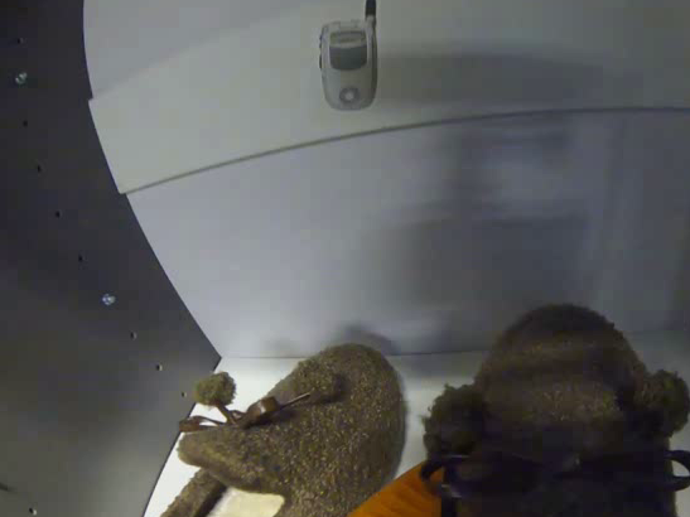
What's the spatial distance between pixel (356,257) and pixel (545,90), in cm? Somewhere around 13.4 cm.
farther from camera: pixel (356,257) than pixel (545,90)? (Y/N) Y
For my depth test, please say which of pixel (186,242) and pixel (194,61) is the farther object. Looks like pixel (186,242).
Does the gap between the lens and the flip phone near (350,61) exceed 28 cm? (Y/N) N
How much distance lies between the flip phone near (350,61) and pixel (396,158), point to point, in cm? It's about 5.6 cm.
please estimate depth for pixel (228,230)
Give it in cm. Around 23.2 cm.
